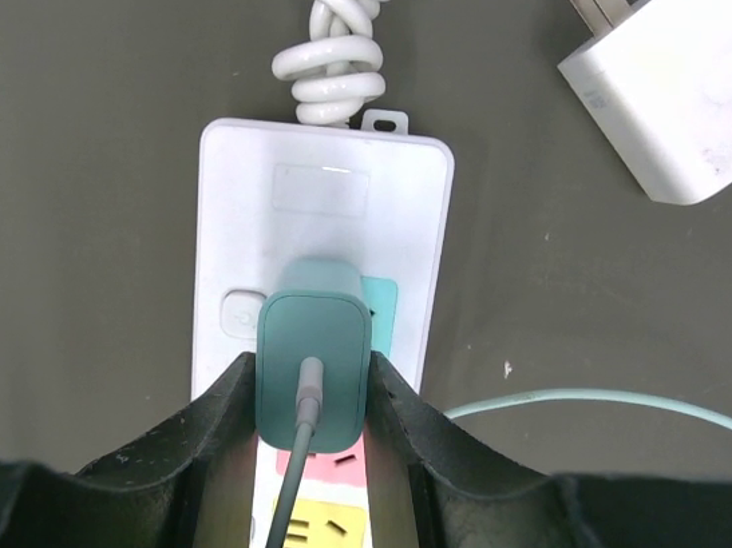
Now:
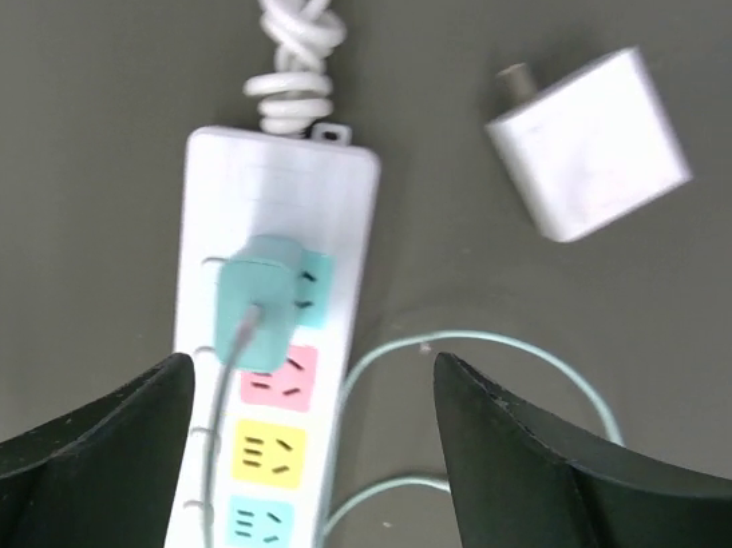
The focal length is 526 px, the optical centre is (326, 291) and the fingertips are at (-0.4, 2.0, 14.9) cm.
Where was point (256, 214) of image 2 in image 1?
[294, 230]
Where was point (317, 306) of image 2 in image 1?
[380, 349]
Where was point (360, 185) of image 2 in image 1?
[428, 185]
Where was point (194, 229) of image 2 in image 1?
[214, 253]
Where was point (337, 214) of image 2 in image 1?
[401, 225]
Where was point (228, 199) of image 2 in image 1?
[257, 214]
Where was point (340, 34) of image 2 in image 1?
out of view
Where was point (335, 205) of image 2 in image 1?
[397, 213]
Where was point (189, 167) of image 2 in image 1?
[205, 173]
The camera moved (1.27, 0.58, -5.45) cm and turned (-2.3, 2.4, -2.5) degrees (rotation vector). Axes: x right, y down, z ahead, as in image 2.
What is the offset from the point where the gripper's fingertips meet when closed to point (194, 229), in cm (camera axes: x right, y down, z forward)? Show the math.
In image 1: (214, 253)
Lens distortion: small
Corrected for the turn = (214, 253) rotated by (2.3, -2.4, 2.5) degrees = (193, 226)
Disparity in y = 226 − 229 = -3 px, too small to triangulate
Depth ≈ 22.3 cm
Right of the camera = (x − centre x) × depth / focal length = (194 − 326) × 22.3 / 526 = -5.6 cm
Down from the camera = (y − centre y) × depth / focal length = (229 − 291) × 22.3 / 526 = -2.6 cm
From the fingertips = (right, down, depth) − fingertips = (-5.6, -2.6, 22.3) − (-0.4, 2.0, 14.9) = (-5.2, -4.6, 7.4) cm
If I closed now, would that point be between the fingertips? no
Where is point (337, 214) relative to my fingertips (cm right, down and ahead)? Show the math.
In image 1: (401, 225)
Lens distortion: small
Corrected for the turn = (401, 225) rotated by (2.3, -2.4, 2.5) degrees = (382, 207)
Disparity in x = 382 − 337 = 45 px
Pixels from centre = 382 − 326 = 56 px
Depth = (focal length × move right − pixels from centre × move ahead) / disparity = (526 × 1.27 − 56 × (-5.45)) / 45 = (668.02 − (-305.2)) / 45 = 973.22 / 45 = 21.6 cm
Right of the camera = (x − centre x) × depth / focal length = (337 − 326) × 21.6 / 526 = 0.5 cm
Down from the camera = (y − centre y) × depth / focal length = (214 − 291) × 21.6 / 526 = -3.2 cm
From the fingertips = (right, down, depth) − fingertips = (0.5, -3.2, 21.6) − (-0.4, 2.0, 14.9) = (0.9, -5.2, 6.7) cm
If I closed now, would that point be between the fingertips? no
